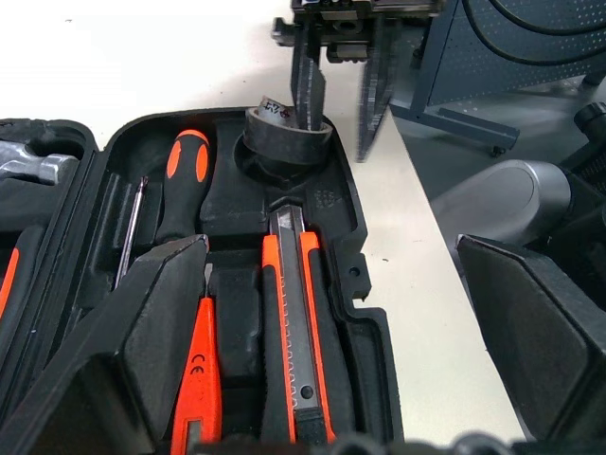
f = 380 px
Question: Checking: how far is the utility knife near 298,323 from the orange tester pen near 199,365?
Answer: Somewhere around 4.4 cm.

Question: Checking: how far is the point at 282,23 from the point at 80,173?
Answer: Somewhere around 14.4 cm.

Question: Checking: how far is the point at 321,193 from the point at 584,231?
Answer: Somewhere around 27.3 cm.

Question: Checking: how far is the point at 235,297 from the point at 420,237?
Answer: Somewhere around 11.0 cm.

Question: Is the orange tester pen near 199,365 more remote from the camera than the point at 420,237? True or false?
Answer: False

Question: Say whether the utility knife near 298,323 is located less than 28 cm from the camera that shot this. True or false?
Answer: True

